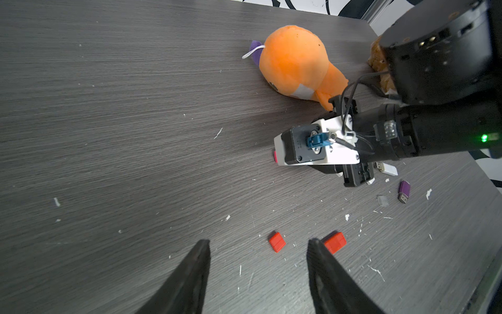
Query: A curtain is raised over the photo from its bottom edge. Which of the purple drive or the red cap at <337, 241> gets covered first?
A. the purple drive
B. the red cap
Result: B
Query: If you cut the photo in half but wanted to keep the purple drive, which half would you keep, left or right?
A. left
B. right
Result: B
